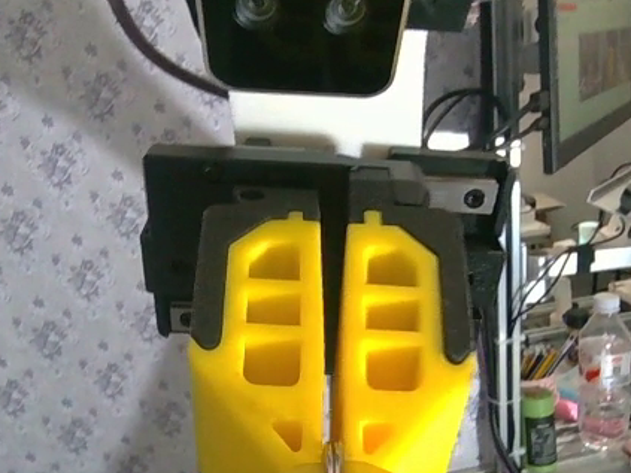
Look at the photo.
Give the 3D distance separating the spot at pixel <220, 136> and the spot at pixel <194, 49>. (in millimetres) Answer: About 93 mm.
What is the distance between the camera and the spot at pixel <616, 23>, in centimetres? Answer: About 67.9 cm.
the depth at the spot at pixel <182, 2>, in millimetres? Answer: About 623 mm.
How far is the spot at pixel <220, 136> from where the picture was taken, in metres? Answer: About 0.658 m.
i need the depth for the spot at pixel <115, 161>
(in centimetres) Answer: About 64.6 cm.
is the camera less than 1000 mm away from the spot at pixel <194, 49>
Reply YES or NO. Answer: YES.
